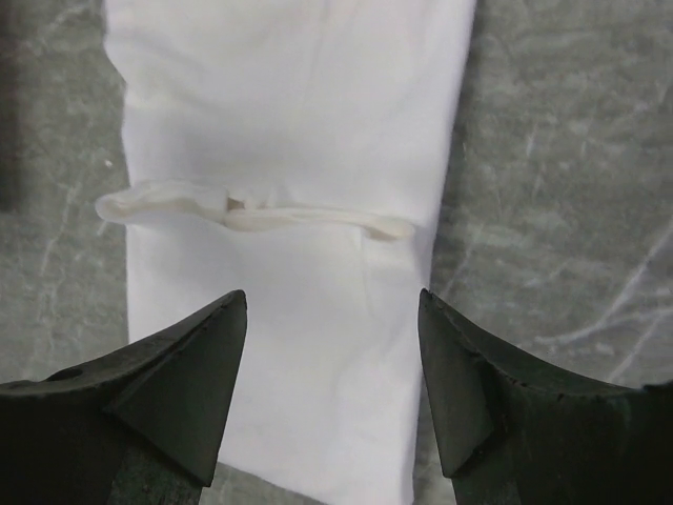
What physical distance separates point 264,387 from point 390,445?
10.6 cm

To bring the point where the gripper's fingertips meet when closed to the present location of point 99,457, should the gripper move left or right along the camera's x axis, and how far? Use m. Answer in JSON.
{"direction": "left", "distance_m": 0.033}

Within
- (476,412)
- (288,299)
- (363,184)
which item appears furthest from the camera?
(288,299)

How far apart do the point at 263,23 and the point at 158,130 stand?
115mm

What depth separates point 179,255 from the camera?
0.323 metres

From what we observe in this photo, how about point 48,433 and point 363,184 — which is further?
point 363,184

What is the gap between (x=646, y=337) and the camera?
0.209 metres

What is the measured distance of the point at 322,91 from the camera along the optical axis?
0.254 meters

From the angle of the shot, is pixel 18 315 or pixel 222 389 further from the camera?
pixel 18 315

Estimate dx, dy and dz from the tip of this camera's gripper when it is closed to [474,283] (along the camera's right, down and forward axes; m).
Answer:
(0.081, 0.001, 0.090)

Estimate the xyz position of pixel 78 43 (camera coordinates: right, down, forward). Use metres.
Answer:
(-0.217, -0.168, 0.332)

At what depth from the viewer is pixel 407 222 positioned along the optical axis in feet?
0.777

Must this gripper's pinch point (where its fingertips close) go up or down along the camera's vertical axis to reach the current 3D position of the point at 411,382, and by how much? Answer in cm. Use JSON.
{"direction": "down", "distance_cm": 6.2}

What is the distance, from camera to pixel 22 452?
0.172 ft

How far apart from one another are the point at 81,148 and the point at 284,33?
21.7 centimetres

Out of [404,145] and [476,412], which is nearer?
[476,412]

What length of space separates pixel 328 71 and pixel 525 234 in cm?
15.0

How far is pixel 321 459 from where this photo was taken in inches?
11.37

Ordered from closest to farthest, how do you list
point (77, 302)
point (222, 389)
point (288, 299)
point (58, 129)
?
point (222, 389) < point (288, 299) < point (58, 129) < point (77, 302)

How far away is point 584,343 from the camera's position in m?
0.222

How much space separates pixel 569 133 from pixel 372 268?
13.0 cm

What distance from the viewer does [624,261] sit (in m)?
0.207

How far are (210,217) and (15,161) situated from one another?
251mm

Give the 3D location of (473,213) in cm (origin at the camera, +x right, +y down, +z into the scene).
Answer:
(7.2, -2.1, 23.3)

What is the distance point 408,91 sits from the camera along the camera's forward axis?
0.743 feet

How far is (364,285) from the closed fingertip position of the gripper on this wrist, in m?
0.116

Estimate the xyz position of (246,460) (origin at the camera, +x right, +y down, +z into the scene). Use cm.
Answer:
(-7.6, 16.2, 31.8)
